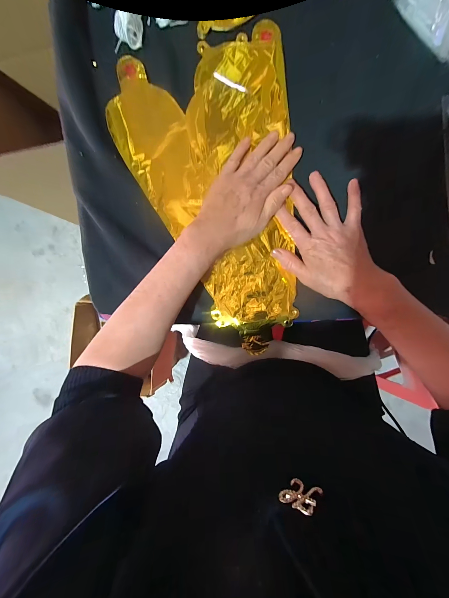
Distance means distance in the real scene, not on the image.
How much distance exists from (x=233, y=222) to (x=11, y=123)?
1003 mm

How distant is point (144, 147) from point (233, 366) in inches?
15.40

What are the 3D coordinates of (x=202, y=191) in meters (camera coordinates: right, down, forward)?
(-0.033, -0.159, 0.342)

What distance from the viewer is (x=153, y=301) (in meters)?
0.273

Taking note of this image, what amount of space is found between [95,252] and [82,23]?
315 millimetres

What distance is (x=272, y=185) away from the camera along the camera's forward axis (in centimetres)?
31.5

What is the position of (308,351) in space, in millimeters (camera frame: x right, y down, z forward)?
(167, 103, 460)

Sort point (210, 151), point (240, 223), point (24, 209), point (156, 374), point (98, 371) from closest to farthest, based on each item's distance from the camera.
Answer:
point (98, 371)
point (240, 223)
point (210, 151)
point (156, 374)
point (24, 209)

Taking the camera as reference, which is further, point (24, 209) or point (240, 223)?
point (24, 209)

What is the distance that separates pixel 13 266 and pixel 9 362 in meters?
0.477

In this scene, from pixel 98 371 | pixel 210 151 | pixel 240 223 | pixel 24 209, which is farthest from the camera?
pixel 24 209

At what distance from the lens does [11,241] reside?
1.100 m

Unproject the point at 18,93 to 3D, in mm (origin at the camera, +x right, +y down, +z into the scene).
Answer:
(-691, -689, 777)

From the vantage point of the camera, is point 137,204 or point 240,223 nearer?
point 240,223

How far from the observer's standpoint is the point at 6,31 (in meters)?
0.694

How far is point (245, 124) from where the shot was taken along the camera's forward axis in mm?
331

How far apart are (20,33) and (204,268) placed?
107.8 centimetres

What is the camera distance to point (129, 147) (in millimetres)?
328

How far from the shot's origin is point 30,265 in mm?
1106

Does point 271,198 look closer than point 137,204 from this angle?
Yes

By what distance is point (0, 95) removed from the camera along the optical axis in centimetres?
74.2

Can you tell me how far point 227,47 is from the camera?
0.320 meters

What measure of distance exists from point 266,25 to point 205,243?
1.027ft
